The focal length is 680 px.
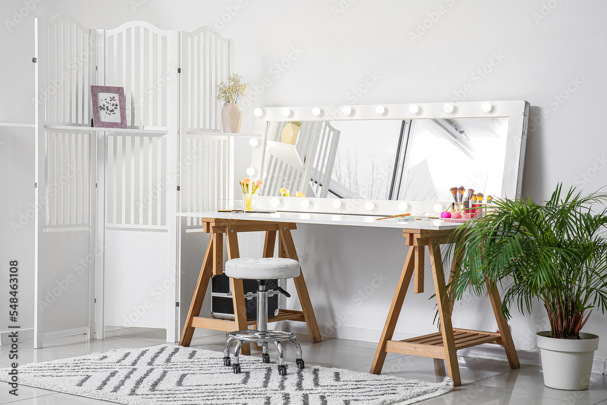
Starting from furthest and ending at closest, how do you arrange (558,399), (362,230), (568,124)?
(362,230) → (568,124) → (558,399)

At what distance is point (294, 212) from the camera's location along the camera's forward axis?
451cm

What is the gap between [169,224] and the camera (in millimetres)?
4406

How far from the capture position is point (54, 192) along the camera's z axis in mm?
4363

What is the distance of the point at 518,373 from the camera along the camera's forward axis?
3.65 meters

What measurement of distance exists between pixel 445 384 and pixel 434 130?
151 cm

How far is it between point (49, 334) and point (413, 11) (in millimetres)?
3145

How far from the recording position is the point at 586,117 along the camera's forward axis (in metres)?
3.70

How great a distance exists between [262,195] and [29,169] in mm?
1544

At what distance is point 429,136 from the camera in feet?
13.4

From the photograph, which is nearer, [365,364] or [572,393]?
[572,393]

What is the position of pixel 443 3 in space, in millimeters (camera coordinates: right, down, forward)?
(853, -1210, 4168)

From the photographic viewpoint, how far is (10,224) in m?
4.42

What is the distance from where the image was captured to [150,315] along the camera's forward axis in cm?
449

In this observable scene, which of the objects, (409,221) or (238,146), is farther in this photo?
(238,146)

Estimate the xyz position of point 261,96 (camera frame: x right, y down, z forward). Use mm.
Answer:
(-303, -764, 4918)

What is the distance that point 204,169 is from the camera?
183 inches

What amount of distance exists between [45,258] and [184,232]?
878 millimetres

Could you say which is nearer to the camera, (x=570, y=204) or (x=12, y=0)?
(x=570, y=204)

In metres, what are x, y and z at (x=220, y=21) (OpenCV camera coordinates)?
(-0.62, -1.35, 5.09)

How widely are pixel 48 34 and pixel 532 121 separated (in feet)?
9.66

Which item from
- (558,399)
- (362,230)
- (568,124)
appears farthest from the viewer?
(362,230)

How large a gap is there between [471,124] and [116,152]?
2317 millimetres
